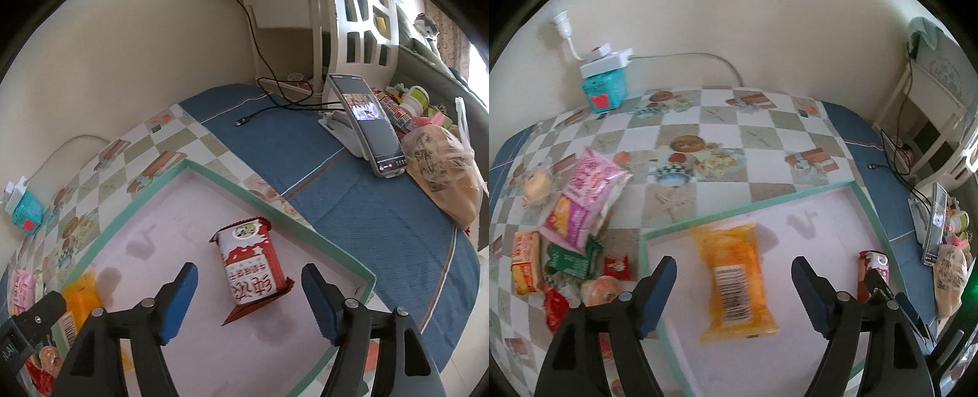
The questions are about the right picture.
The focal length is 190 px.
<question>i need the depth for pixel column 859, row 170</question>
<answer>29.0 centimeters</answer>
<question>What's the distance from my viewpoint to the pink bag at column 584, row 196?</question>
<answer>13.3 centimeters</answer>
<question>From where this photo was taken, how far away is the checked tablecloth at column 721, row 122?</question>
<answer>29.6 centimeters</answer>
